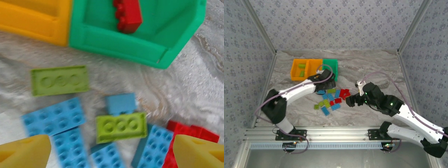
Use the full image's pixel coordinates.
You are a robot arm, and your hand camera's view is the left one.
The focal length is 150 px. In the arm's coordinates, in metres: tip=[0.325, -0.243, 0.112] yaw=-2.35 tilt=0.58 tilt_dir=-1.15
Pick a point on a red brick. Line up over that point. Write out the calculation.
Red brick: pixel (128, 14)
Going straight down, the gripper lands at: (95, 123)
Gap right in the picture ~ 0.034 m
Gap up in the picture ~ 0.126 m
Picture right, in the arm's axes = (cos(yaw), sin(yaw)) = (cos(-2.35), sin(-2.35)) = (-0.703, -0.711)
Picture up, in the arm's axes = (-sin(yaw), cos(yaw)) = (0.711, -0.703)
Move = gap right * picture right + gap up * picture up = 0.034 * (-0.703, -0.711) + 0.126 * (0.711, -0.703) = (0.066, -0.113) m
New position = tip + move = (0.325, -0.243) + (0.066, -0.113) = (0.391, -0.356) m
Length of the move = sqrt(0.066**2 + (-0.113)**2) = 0.131 m
Lined up before moving (within 0.02 m)? 0.131 >= 0.02, so no
